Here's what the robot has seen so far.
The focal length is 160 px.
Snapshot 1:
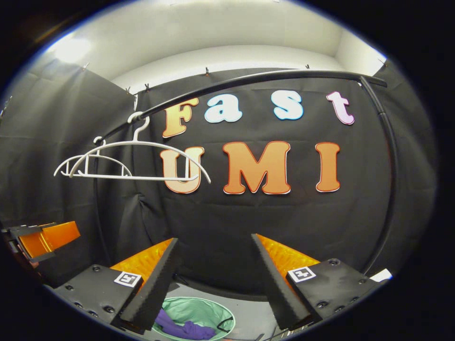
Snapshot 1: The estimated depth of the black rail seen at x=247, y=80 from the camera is 22.5 centimeters.
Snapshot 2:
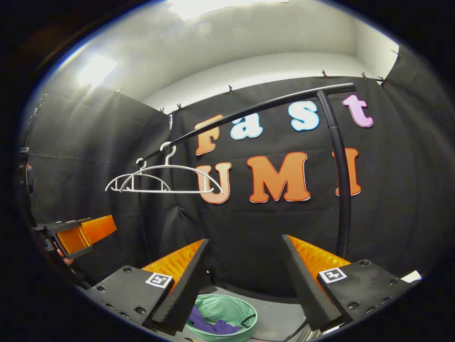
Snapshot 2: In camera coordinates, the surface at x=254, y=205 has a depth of 92.1 centimeters.
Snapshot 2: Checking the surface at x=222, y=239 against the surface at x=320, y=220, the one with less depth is the surface at x=320, y=220.
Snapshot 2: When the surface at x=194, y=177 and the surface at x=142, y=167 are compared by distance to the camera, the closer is the surface at x=142, y=167.
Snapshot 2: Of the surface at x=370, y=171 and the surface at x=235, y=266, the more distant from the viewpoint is the surface at x=235, y=266.
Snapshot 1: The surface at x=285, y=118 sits 81.5 centimeters from the camera.
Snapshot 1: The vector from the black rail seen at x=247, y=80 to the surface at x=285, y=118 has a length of 68.8 centimeters.
